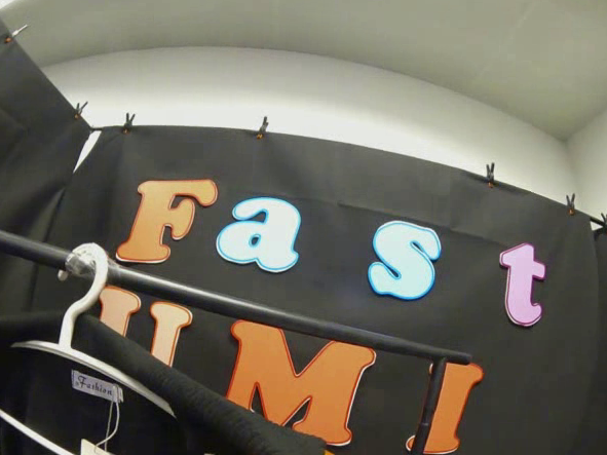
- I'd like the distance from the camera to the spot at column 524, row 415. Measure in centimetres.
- 69.8 centimeters.
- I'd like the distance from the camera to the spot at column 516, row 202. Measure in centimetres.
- 106.5 centimeters.
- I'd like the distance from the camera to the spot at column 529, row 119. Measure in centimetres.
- 208.2 centimeters.
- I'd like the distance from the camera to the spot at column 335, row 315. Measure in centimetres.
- 84.8 centimeters.
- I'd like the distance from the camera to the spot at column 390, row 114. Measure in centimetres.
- 178.5 centimeters.
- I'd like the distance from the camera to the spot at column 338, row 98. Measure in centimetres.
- 180.2 centimeters.
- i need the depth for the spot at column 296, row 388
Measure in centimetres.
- 74.9 centimeters.
